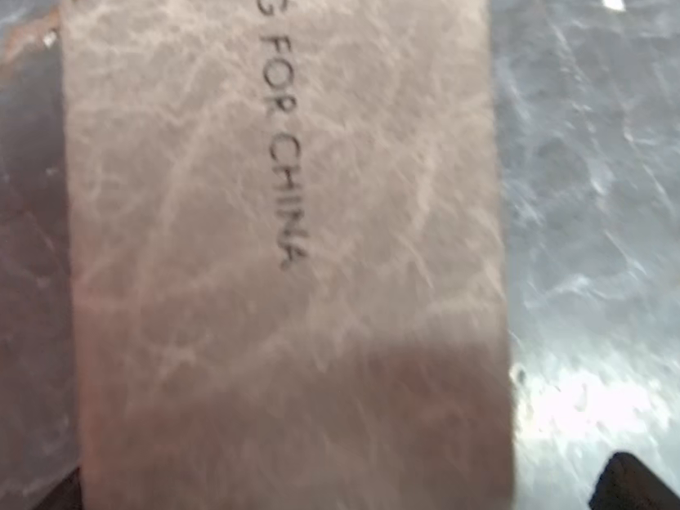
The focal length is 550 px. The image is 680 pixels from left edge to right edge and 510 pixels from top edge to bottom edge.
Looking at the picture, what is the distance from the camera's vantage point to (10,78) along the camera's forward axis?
0.111 metres

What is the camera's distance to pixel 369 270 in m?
0.084

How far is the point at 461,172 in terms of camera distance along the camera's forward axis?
0.274ft

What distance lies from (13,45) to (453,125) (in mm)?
92

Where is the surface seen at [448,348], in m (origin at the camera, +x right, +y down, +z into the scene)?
(0.017, 0.013, 0.086)

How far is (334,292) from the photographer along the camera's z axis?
0.277 ft

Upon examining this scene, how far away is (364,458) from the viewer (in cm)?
8.7

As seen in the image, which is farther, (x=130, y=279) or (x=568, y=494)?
(x=568, y=494)

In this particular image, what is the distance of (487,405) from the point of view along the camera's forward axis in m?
0.088

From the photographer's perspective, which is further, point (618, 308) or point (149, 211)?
point (618, 308)

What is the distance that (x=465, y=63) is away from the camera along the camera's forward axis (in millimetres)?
82

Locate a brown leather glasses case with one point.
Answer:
(284, 109)

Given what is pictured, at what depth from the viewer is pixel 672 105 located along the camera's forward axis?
11.9 centimetres

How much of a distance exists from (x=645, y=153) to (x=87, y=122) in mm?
113

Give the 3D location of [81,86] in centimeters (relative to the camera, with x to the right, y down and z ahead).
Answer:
(-3.8, -2.3, 7.9)

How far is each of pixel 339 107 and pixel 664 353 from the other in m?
0.094

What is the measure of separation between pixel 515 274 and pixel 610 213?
0.082ft
